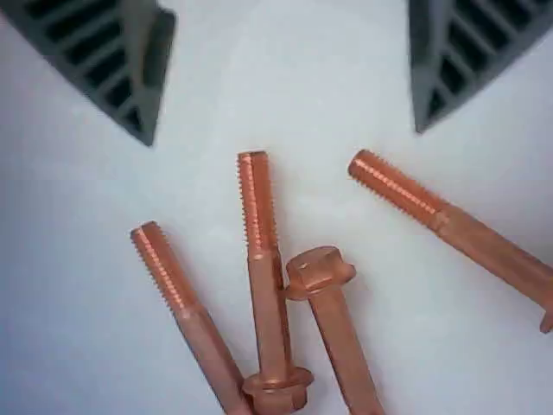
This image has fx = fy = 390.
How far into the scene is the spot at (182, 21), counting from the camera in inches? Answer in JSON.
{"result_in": 1.7}
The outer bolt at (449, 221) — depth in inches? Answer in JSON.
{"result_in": 1.7}
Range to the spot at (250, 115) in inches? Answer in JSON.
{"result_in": 1.7}
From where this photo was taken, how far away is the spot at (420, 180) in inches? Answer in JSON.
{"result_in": 1.8}
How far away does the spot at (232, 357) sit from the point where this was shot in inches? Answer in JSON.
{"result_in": 1.6}
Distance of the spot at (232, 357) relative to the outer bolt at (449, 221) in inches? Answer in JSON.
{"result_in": 1.1}
